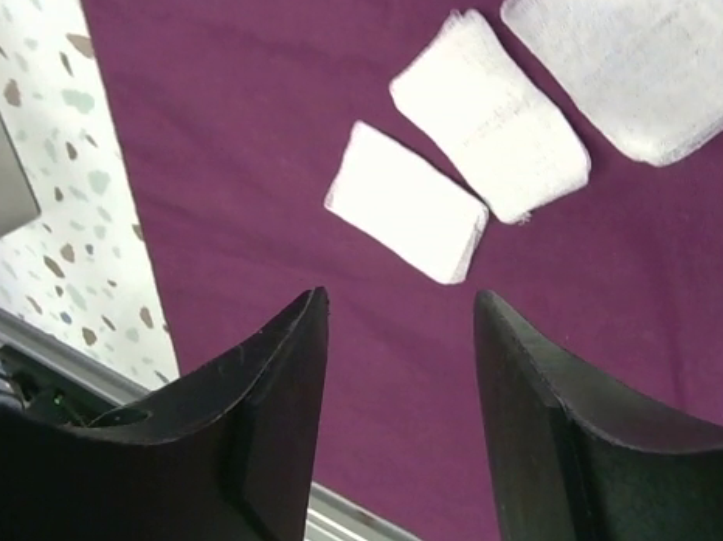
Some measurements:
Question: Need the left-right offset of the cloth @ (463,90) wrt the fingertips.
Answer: Close to 21 millimeters right.

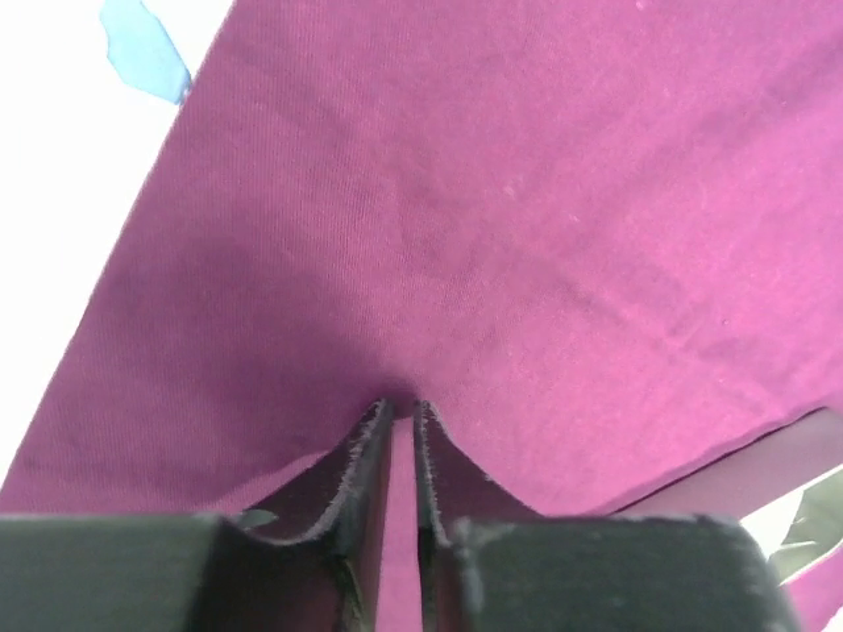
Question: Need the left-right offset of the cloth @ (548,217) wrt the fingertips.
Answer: Close to 41 millimeters right.

